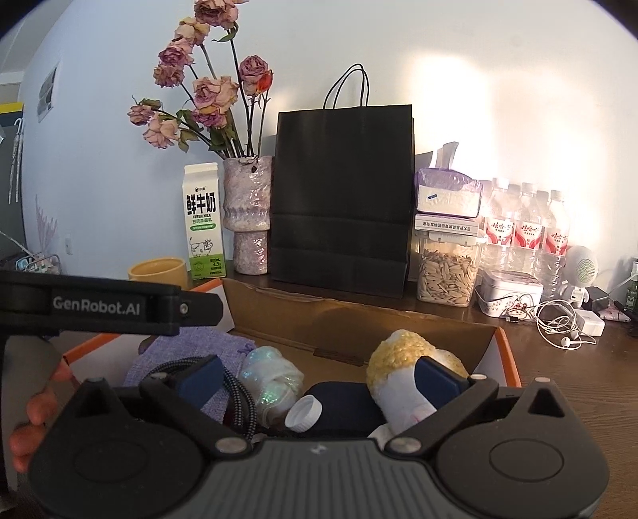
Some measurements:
- how much behind pixel (568,220) is pixel (108,240)
Reply in plain English.
- 54.2 centimetres, approximately.
- Please tell me the depth of pixel (238,91) as seen from the camera. Reply in plain English.
- I'd estimate 46.5 centimetres.
- How far is pixel (513,195) from where the picture was taken? Reply in plain English.
- The depth is 44.6 centimetres.
- depth of pixel (122,93) relative to pixel (379,322), how much more
Reply in plain English.
- Close to 42.1 centimetres.
- How far off is pixel (319,123) from whoever took this picture? Reply in plain English.
- I'd estimate 46.5 centimetres.
- Taking depth into account, what's the distance between pixel (568,220) and pixel (122,93)? Reply in plain English.
- Roughly 135.5 centimetres in a straight line.
- how far is pixel (108,240) from pixel (379,322) in real life
Reply in plain English.
- 113.3 centimetres
